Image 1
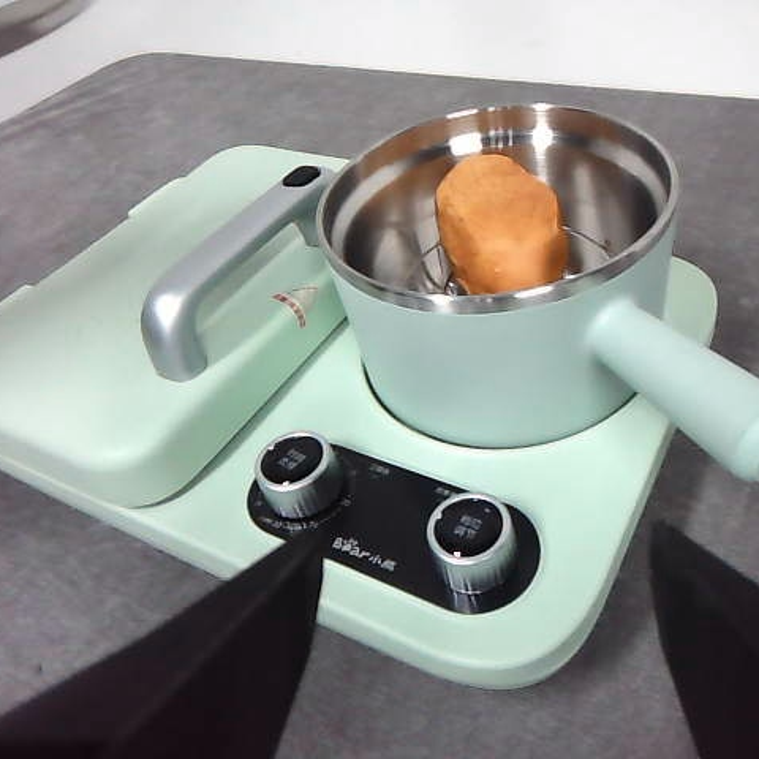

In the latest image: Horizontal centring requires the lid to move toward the right.
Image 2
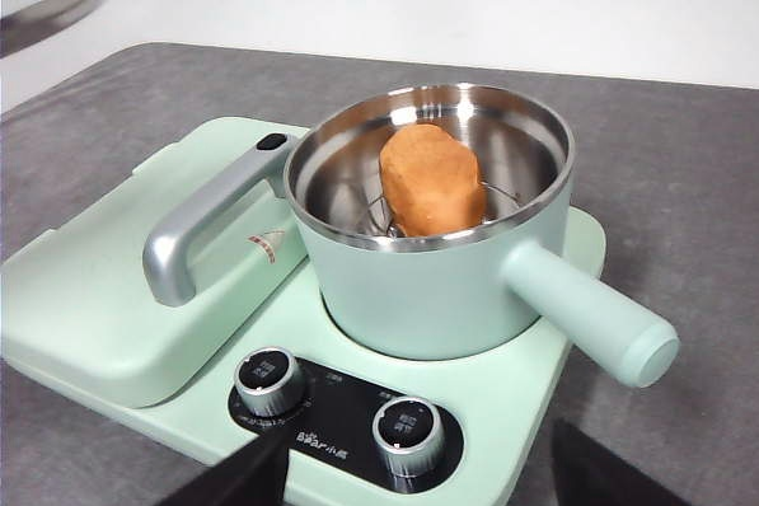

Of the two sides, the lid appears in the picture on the left.
